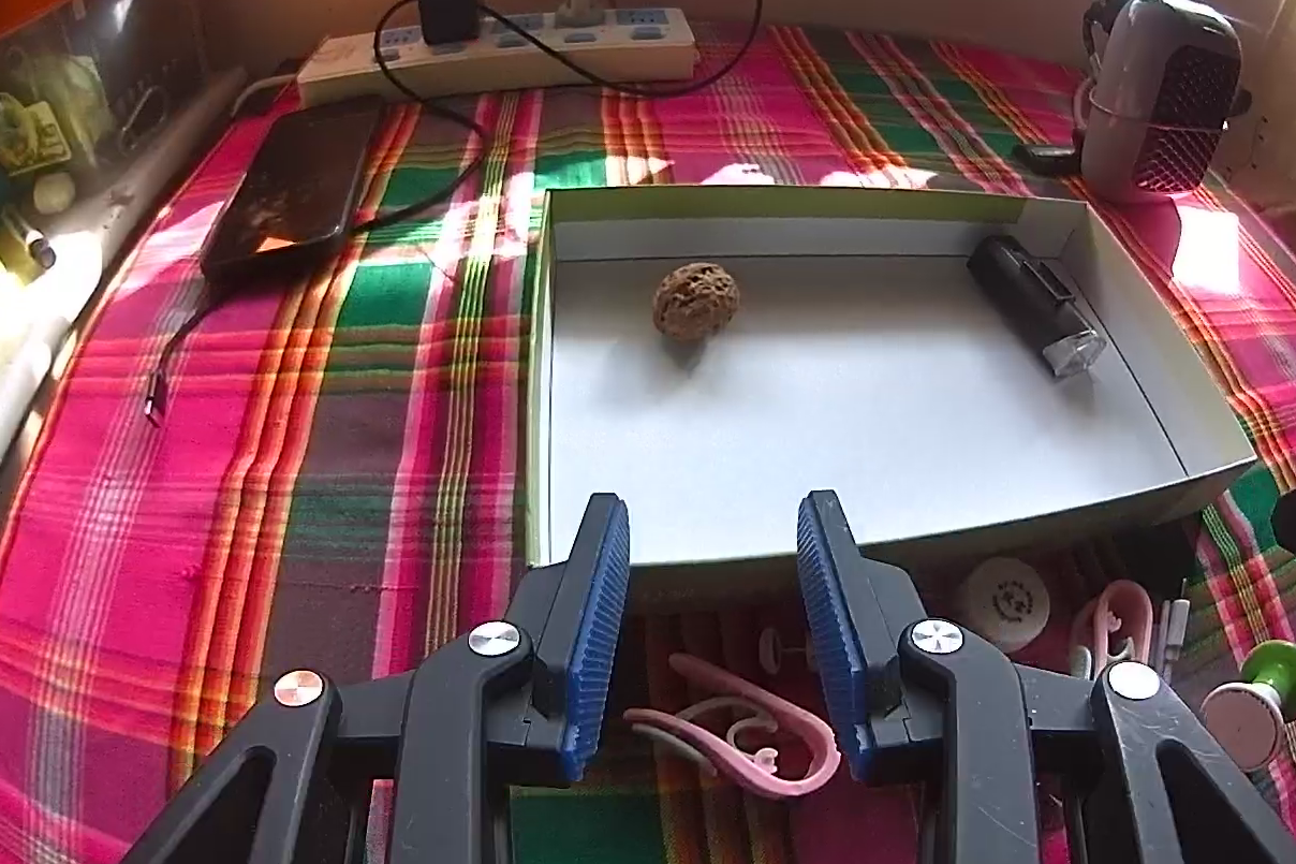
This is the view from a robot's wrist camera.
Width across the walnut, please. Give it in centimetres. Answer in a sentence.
The span of the walnut from edge to edge is 2.8 cm.
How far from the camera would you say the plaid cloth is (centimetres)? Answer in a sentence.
Along the camera's viewing axis, the plaid cloth is 17.6 cm out.
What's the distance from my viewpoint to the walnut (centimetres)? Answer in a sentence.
The estimated depth of the walnut from the camera is 21.8 cm.
